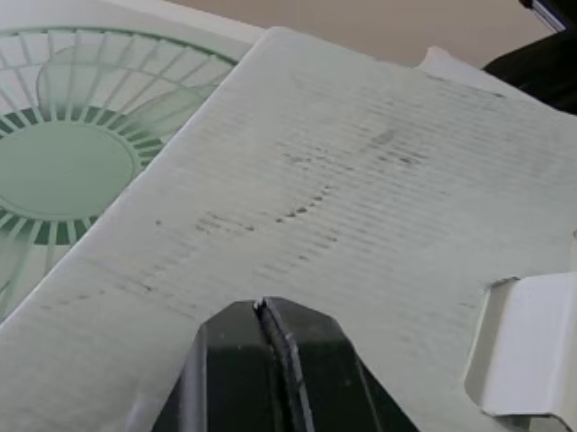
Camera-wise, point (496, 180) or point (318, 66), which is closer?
Point (496, 180)
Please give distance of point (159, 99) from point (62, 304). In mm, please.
61 millimeters
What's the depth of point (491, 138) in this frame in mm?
158 millimeters
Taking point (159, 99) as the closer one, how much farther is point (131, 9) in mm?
28 millimeters
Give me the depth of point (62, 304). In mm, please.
105 millimeters
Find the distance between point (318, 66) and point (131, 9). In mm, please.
51 millimeters
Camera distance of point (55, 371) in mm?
96 millimeters
